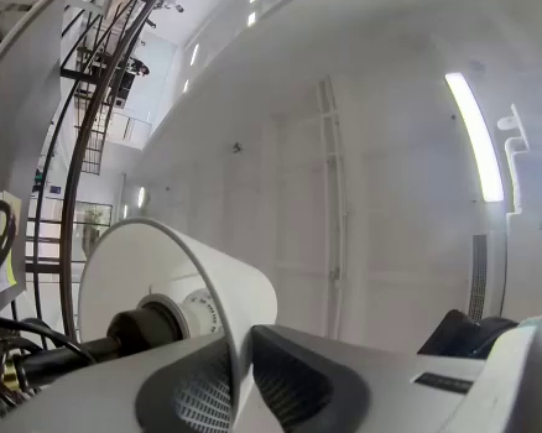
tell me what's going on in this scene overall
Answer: a gripper with dark, textured finger pads is holding the edge of a white, cone-like shade with a dark fitting inside it. behind it is a big pale ceiling with bright strip lights, seen through a wide, distorted lens. there are dark rails and cables along the left side.
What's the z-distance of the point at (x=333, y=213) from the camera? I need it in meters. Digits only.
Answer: 2.48
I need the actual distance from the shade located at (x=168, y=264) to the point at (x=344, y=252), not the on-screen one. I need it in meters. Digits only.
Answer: 2.42
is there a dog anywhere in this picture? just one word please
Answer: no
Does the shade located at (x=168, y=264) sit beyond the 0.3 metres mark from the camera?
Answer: No
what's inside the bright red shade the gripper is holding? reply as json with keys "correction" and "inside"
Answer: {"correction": "the shade is white, not bright red", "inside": "a dark cylindrical fitting with a white ring-like part"}
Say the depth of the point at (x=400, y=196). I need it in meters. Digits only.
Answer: 2.00
